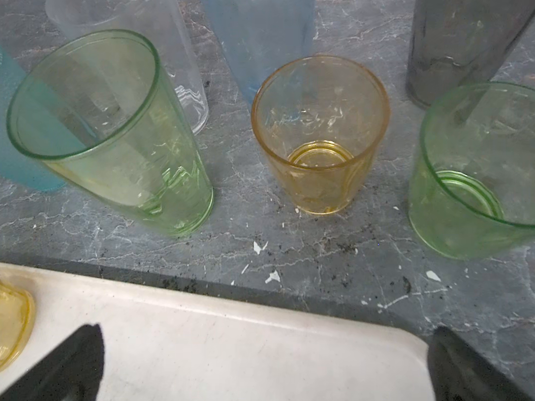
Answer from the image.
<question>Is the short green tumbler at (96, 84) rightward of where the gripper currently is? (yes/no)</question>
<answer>no</answer>
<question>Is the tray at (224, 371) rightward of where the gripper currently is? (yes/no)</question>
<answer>no</answer>
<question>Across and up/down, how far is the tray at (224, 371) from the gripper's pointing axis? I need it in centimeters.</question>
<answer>left 3.0 centimeters, down 12.9 centimeters</answer>
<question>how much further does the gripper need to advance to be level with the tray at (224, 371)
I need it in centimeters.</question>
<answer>7.2 centimeters</answer>
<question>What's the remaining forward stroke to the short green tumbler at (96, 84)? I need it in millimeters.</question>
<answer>139 millimeters</answer>
